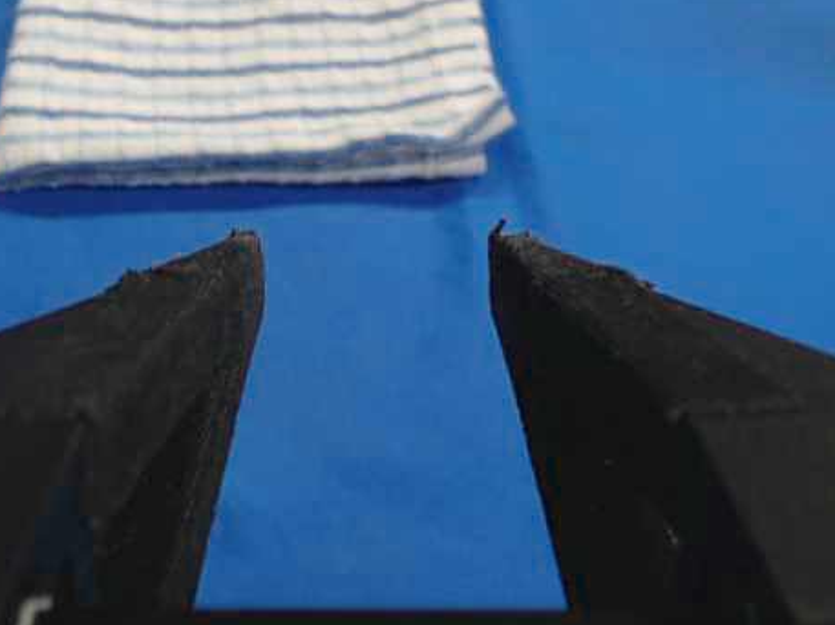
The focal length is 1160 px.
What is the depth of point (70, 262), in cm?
39.3
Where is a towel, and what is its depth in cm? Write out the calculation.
Location: (176, 59)
Edge pixels: (8, 61), (486, 39)
Span in the image = sqrt((486 - 8)**2 + (61 - 39)**2) = 479 px
Actual span ~ 18.3 cm
Depth = focal length * actual span / span in the image = 1160 * 18.3 / 479 = 44.3 cm
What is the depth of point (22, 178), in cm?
41.0
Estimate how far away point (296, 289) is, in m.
0.387
